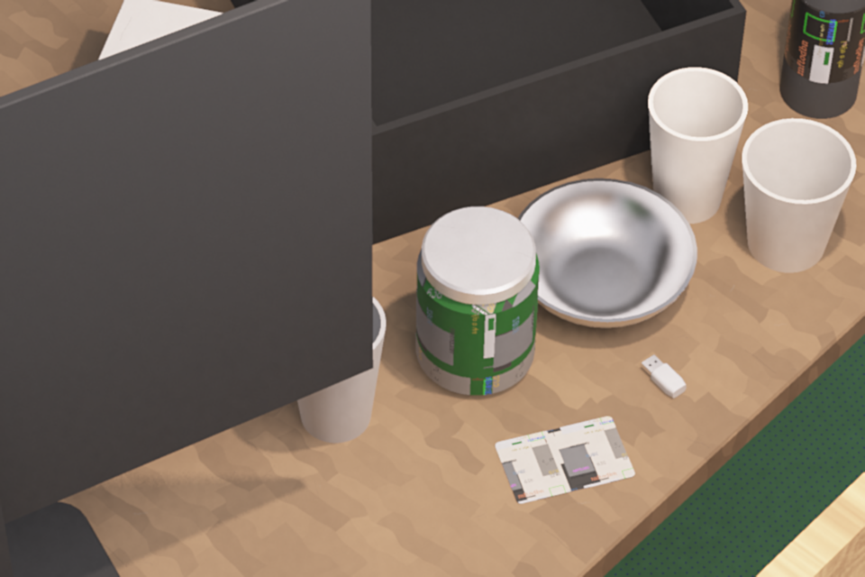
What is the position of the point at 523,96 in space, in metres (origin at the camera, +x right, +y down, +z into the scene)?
(0.065, -0.138, 2.192)

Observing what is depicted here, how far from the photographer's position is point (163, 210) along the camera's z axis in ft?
5.844

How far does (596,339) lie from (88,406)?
0.454 meters

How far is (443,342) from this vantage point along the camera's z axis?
6.935ft

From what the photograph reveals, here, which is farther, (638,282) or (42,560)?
(638,282)

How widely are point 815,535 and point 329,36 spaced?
442 millimetres

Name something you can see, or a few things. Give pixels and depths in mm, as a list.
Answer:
- cup [794, 191]: 2247 mm
- plug [664, 377]: 2156 mm

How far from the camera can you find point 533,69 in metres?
2.353

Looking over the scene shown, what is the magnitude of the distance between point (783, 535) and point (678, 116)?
0.818m

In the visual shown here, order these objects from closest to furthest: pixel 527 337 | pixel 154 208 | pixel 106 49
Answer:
pixel 154 208 → pixel 527 337 → pixel 106 49

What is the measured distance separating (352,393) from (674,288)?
26.6cm

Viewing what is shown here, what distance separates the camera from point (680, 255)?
2.213 metres

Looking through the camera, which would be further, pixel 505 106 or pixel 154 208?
pixel 505 106

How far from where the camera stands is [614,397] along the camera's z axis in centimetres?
215.8

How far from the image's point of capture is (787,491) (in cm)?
299.1

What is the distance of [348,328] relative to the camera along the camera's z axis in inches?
77.12

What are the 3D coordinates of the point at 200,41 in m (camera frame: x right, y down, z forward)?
(-0.129, -0.137, 1.693)

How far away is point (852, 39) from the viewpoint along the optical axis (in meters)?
2.265
